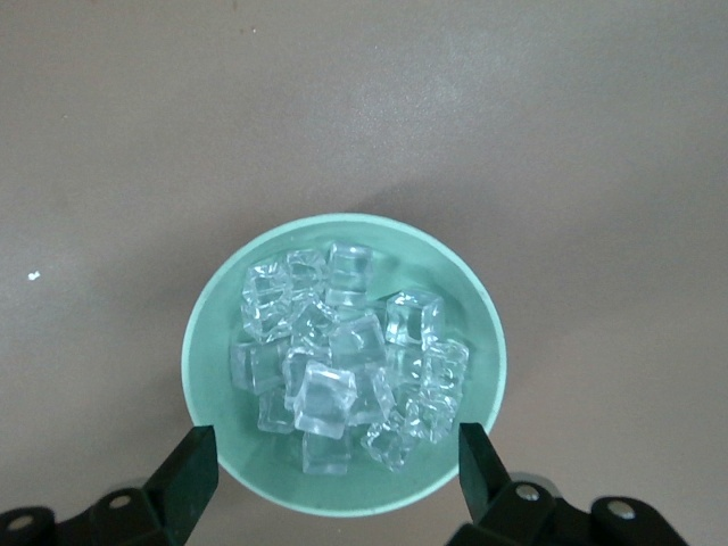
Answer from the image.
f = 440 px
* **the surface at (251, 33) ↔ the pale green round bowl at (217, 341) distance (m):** 0.142
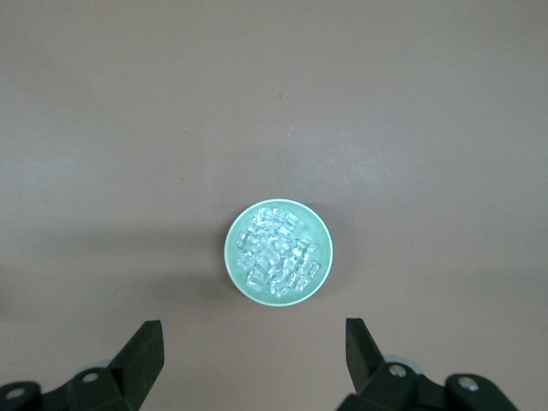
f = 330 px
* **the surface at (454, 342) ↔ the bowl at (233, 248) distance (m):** 0.340
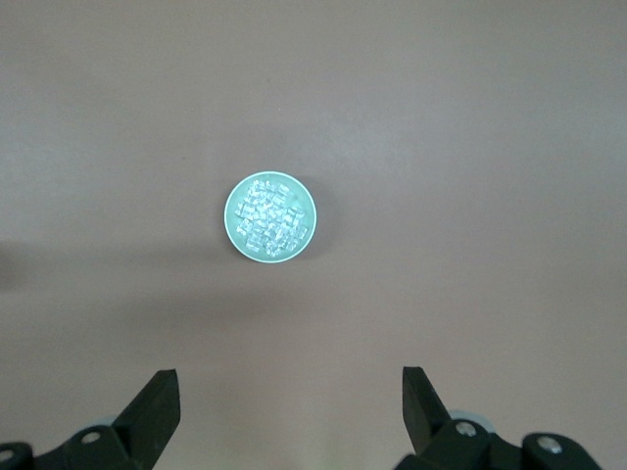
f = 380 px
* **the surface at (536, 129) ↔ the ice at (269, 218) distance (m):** 0.454
